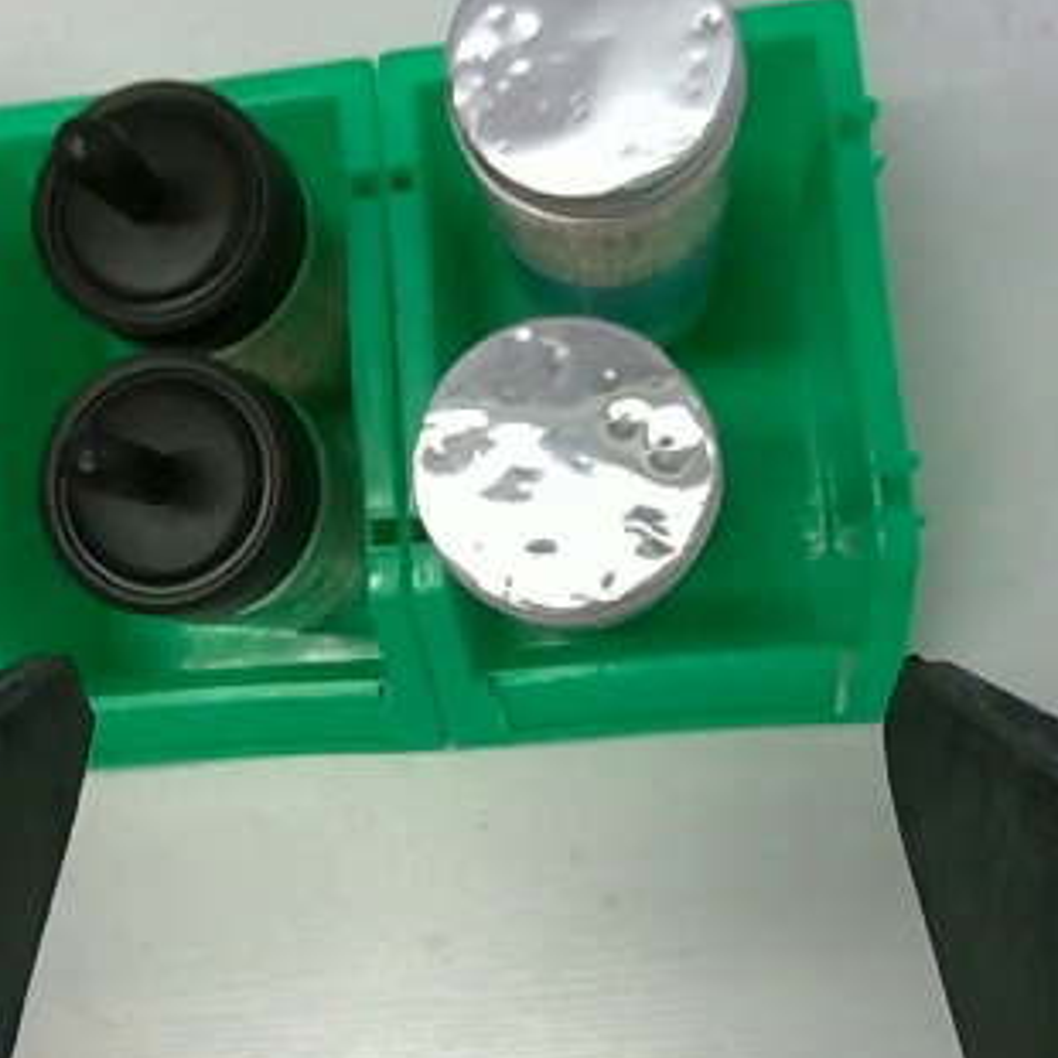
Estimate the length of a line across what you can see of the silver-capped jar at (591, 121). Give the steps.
Physical size ≈ 5.5 cm
Edge pixels: (452, 97), (731, 145)
Apparent size = √((731 - 452)² + (145 - 97)²) = 283 px
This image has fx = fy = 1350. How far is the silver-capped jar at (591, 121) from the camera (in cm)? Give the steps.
Depth = focal length · physical size / apparent size = 1350 · 5.5 / 283 = 26.2 cm
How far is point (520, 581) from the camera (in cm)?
25.3
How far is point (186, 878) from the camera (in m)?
0.407
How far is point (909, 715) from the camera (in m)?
0.141
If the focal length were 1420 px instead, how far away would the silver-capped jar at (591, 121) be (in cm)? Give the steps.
Depth = focal length · physical size / apparent size = 1420 · 5.5 / 283 = 27.6 cm
